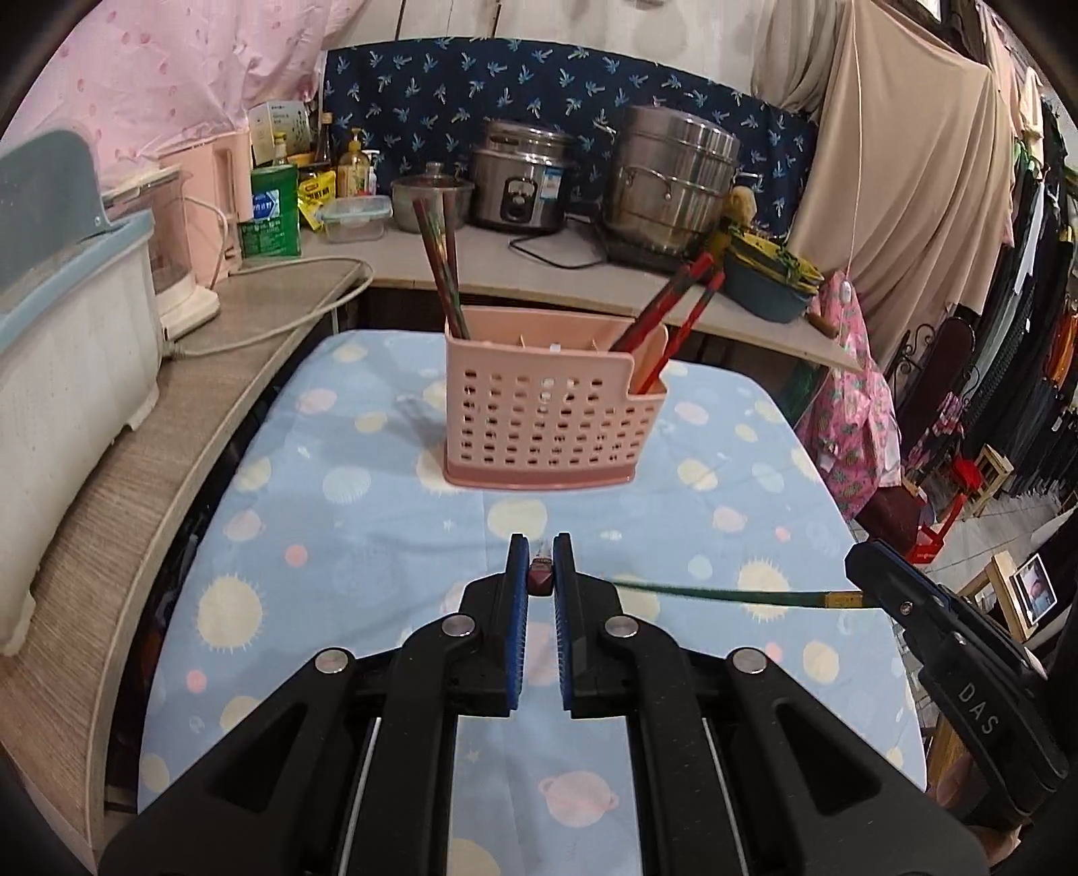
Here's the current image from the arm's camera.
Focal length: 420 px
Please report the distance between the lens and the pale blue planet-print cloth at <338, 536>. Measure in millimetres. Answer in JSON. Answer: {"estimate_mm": 306}
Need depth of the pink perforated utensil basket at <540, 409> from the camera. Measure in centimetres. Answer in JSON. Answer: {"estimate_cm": 32.6}
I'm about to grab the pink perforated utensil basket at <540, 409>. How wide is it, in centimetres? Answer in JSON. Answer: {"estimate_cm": 17.8}
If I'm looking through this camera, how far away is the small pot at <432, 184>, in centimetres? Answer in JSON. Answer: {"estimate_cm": 74.0}
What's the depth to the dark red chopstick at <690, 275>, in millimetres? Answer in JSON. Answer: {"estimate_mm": 262}
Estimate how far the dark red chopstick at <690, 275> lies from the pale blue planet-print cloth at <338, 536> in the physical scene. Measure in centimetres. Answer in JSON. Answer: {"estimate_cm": 33.8}
